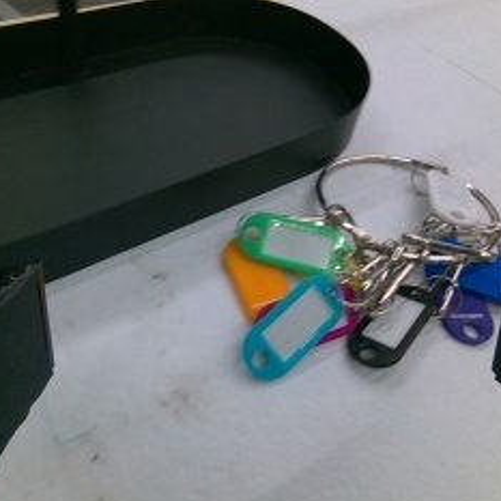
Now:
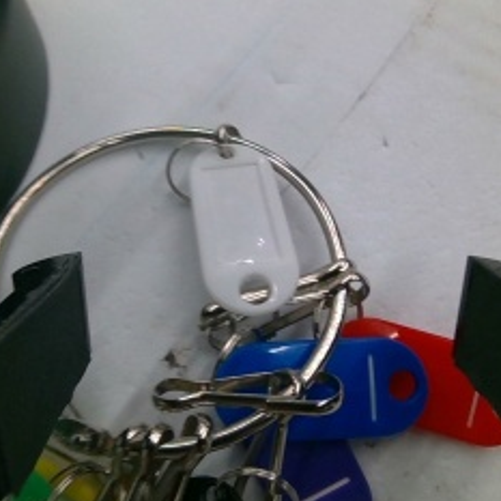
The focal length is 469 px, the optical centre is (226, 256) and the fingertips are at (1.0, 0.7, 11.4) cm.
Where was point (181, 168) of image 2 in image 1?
[417, 178]
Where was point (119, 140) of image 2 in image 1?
[386, 159]
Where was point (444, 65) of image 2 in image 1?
out of view
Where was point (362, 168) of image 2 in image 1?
out of view
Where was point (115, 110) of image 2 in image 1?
[384, 148]
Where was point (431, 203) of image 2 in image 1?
out of view
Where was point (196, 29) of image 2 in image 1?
[430, 131]
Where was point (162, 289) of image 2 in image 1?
[398, 219]
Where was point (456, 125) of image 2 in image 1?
out of view
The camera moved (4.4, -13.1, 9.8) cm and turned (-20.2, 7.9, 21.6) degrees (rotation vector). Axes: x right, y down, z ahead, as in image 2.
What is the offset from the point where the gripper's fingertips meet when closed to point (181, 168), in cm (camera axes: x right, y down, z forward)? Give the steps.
Same point in image 1: (417, 178)
Lens distortion: small
Corrected for the turn = (417, 178) rotated by (20.2, -7.9, -21.6) degrees = (290, -64)
Disparity in y = -64 - 168 = -232 px
Pixels from centre = -64 - 256 = -320 px
Depth = (focal length · move down - pixels from centre · move ahead) / disparity = (469 · (-13.1) - (-320) · 9.8) / (-232) = (-6143.9 - (-3136)) / (-232) = -3007.9 / (-232) = 13.0 cm
Right of the camera = (x - centre x) · depth / focal length = (181 - 226) · 13.0 / 469 = -1.2 cm
Down from the camera = (y - centre y) · depth / focal length = (168 - 256) · 13.0 / 469 = -2.4 cm
From the fingertips = (right, down, depth) - fingertips = (-1.2, -2.4, 13.0) - (1.0, 0.7, 11.4) = (-2.2, -3.1, 1.6) cm
Is that point where the fingertips would close? no
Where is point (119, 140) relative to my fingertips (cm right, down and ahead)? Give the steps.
Same point in image 1: (386, 159)
Lens distortion: small
Corrected for the turn = (386, 159) rotated by (20.2, -7.9, -21.6) degrees = (252, -76)
Disparity in y = -76 - 140 = -216 px
Pixels from centre = -76 - 256 = -332 px
Depth = (focal length · move down - pixels from centre · move ahead) / disparity = (469 · (-13.1) - (-332) · 9.8) / (-216) = (-6143.9 - (-3253.6)) / (-216) = -2890.3 / (-216) = 13.4 cm
Right of the camera = (x - centre x) · depth / focal length = (119 - 226) · 13.4 / 469 = -3.1 cm
Down from the camera = (y - centre y) · depth / focal length = (140 - 256) · 13.4 / 469 = -3.3 cm
From the fingertips = (right, down, depth) - fingertips = (-3.1, -3.3, 13.4) - (1.0, 0.7, 11.4) = (-4.1, -4.0, 2.0) cm
Is that point where the fingertips would close? no
